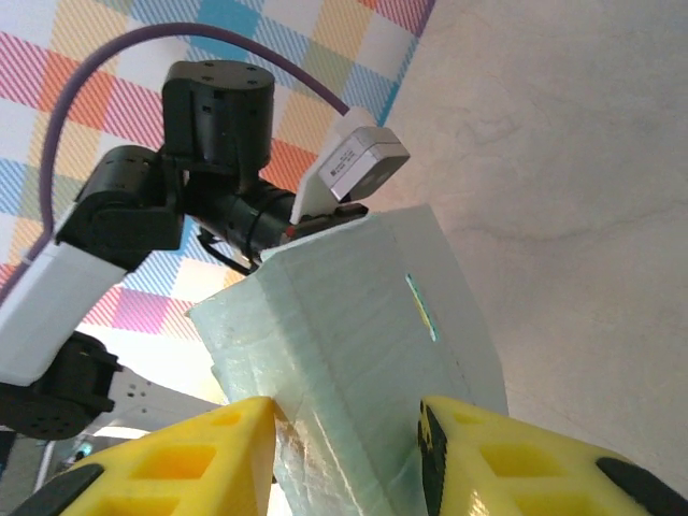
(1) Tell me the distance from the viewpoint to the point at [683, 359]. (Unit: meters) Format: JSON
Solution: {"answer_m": 0.273}
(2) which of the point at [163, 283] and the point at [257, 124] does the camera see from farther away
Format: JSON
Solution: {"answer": "point at [163, 283]"}
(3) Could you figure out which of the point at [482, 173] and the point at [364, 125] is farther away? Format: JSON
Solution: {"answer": "point at [482, 173]"}
